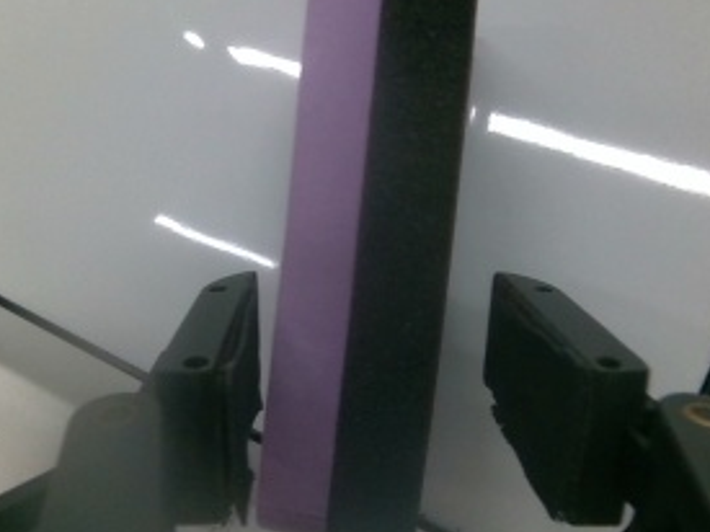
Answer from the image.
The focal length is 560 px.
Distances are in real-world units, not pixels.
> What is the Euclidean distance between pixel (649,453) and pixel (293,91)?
Straight line: 11.2 cm.
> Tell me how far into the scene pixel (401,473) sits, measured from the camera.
I'd say 9.6 cm.
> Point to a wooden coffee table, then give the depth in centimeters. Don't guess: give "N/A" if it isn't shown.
N/A
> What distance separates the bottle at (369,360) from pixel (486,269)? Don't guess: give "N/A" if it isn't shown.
N/A
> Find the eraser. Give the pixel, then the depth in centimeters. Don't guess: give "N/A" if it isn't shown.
(373,231), 8.3 cm
